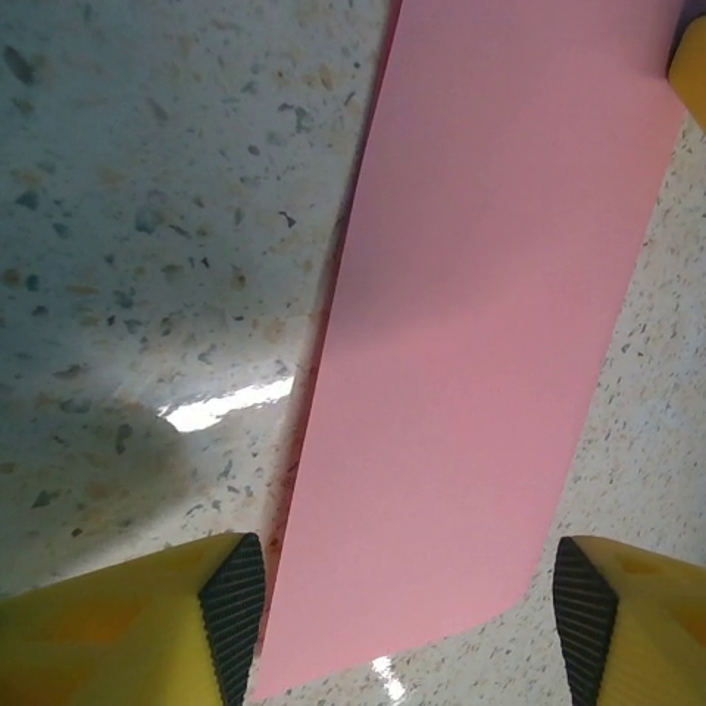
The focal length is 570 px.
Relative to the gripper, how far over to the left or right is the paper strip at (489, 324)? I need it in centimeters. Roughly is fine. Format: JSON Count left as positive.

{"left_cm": -2}

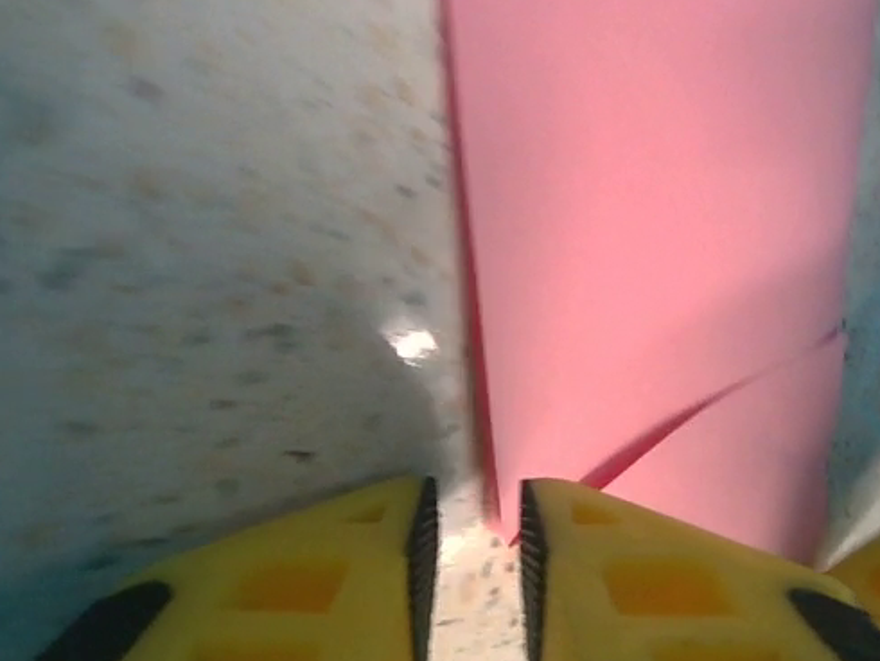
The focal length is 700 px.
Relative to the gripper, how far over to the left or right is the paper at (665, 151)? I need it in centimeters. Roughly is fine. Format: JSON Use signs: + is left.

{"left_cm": -3}

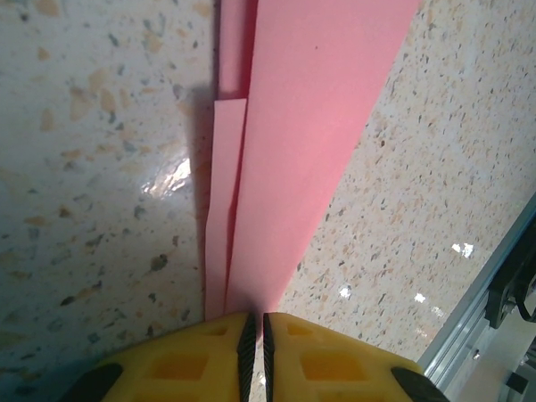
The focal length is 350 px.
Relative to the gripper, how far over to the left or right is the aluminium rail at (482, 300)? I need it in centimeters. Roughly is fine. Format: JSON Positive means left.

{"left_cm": -19}

